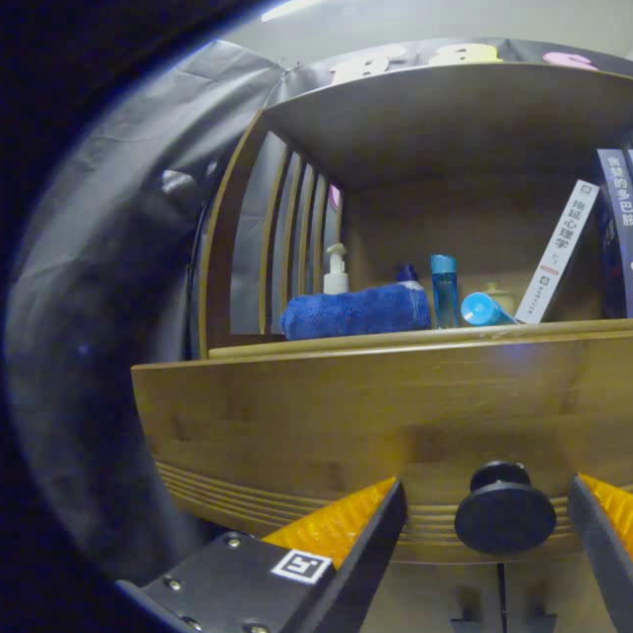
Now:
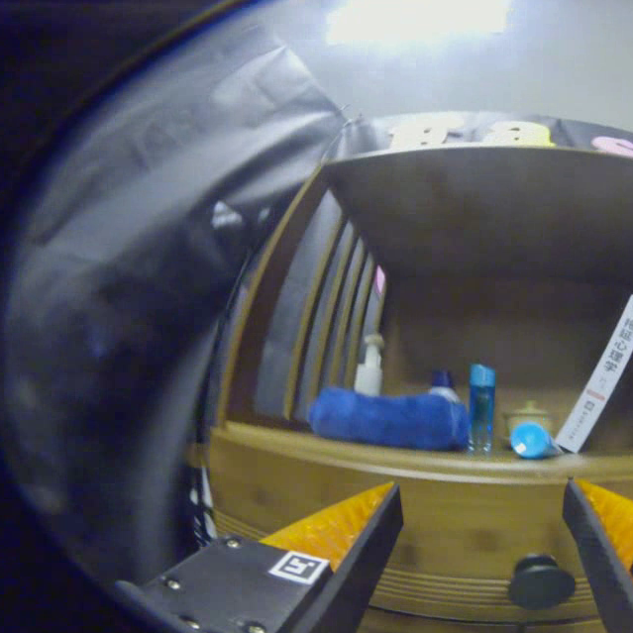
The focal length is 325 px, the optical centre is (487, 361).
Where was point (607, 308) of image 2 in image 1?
[558, 196]
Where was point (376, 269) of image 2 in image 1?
[330, 187]
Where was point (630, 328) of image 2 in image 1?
[578, 208]
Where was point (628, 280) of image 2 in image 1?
[575, 170]
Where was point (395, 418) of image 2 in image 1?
[358, 309]
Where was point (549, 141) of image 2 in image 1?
[496, 57]
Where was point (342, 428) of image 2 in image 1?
[310, 328]
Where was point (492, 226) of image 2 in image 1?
[434, 131]
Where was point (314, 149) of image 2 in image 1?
[254, 100]
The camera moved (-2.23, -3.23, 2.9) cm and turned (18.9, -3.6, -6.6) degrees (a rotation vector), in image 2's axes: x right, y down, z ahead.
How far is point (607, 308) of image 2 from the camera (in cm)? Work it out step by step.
Same point in image 1: (558, 196)
Lens distortion: too large to triangulate
Depth by eye ≈ 61.1 cm
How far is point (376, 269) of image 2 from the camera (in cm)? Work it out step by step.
Same point in image 1: (330, 187)
Lens distortion: too large to triangulate
Depth by eye ≈ 56.7 cm
